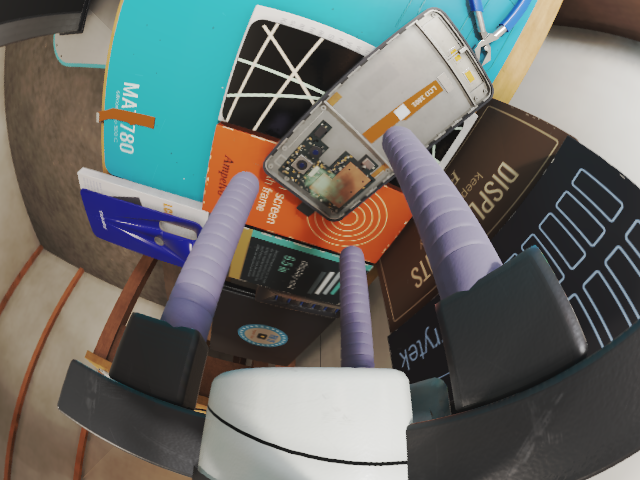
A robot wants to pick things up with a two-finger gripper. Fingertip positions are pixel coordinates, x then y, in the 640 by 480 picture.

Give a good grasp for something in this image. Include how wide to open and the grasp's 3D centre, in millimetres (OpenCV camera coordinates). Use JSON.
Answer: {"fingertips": [[322, 70], [352, 98]], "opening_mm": 26, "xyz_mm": [11, -95, 128]}

